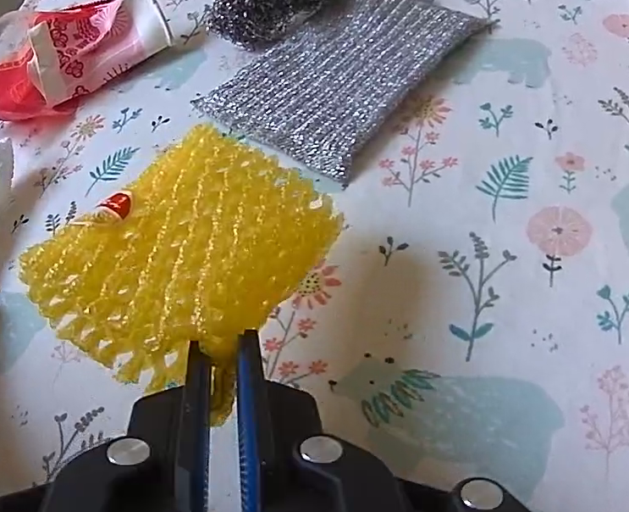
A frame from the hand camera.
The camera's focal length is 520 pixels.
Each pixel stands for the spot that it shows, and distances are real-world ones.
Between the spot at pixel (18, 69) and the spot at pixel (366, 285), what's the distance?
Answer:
250 mm
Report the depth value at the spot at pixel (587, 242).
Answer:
158 mm
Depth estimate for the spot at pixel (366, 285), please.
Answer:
169 mm
